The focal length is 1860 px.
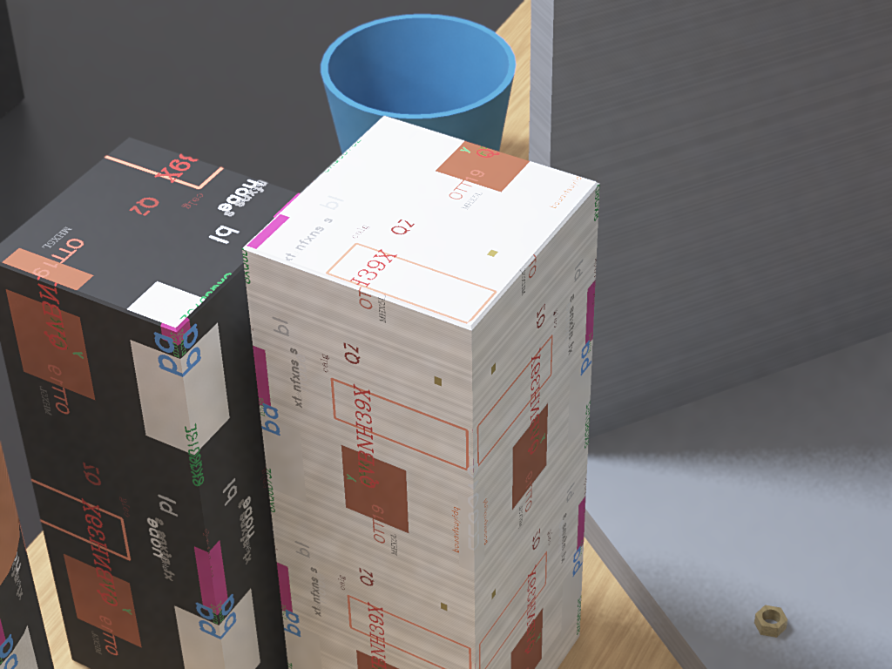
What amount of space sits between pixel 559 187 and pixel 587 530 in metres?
0.200

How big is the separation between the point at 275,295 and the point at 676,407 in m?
0.256

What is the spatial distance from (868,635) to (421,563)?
0.178 meters

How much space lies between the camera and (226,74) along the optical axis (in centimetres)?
251.9

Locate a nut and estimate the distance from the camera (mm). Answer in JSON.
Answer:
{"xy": [770, 615], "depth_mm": 643}

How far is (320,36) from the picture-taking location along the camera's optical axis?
259.2cm

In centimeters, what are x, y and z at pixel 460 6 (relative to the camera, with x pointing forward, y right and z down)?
(264.7, 2.0, -46.7)

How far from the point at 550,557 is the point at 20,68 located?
208.0 centimetres

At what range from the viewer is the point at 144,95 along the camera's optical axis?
248.3cm

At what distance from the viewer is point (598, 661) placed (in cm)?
65.1

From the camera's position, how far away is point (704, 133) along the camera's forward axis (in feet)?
2.120

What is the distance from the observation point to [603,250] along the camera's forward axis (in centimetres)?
65.8

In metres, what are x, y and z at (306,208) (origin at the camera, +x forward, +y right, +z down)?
(0.524, -0.039, -0.036)

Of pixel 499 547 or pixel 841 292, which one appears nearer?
pixel 499 547

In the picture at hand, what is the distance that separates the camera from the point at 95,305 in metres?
0.524

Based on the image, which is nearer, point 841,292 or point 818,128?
point 818,128

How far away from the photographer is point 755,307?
2.343 feet

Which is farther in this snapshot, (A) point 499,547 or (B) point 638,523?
(B) point 638,523
